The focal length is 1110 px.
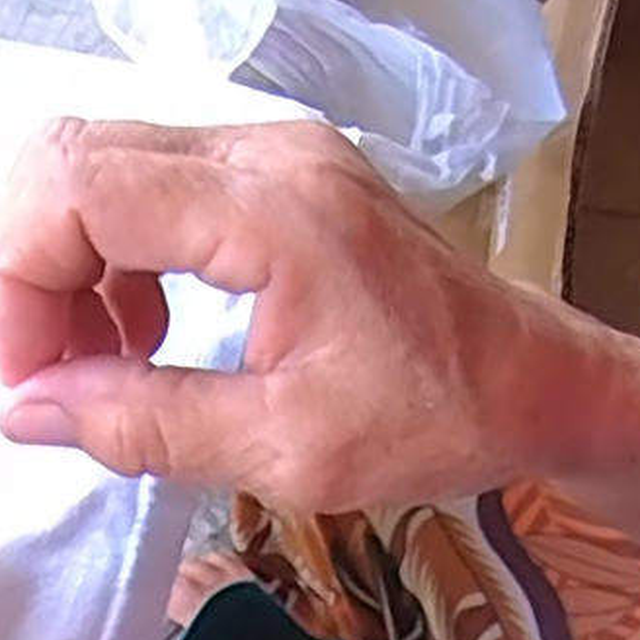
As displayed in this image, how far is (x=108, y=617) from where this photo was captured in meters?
0.302

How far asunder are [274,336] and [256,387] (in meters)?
0.010

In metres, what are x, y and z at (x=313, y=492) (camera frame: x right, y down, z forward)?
(-0.001, 0.030, 0.201)

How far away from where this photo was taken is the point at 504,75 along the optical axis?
21.80 inches

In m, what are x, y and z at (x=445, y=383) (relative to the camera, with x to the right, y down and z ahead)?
(0.023, 0.011, 0.202)

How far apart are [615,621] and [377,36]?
253 mm

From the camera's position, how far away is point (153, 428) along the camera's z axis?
20.0 centimetres

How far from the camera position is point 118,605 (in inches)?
11.99

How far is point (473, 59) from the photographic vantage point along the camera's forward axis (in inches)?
21.70

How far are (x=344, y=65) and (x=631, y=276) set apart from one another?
563 mm

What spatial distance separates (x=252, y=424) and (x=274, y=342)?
1.5cm

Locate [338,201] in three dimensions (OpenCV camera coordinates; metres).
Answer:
(0.003, -0.021, 0.191)

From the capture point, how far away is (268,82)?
423 mm

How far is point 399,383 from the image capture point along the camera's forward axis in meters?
0.200

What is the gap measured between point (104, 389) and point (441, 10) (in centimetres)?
38.8

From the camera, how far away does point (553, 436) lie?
216 millimetres

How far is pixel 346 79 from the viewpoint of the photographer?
44.3 cm
